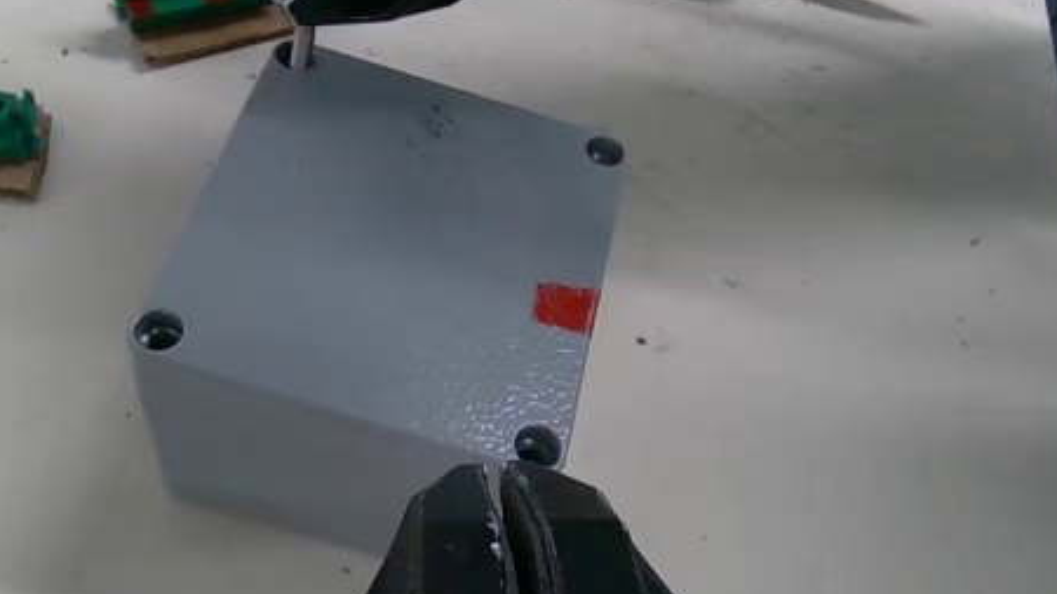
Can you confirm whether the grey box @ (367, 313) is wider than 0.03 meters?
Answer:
Yes.
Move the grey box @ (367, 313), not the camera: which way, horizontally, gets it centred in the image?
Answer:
right
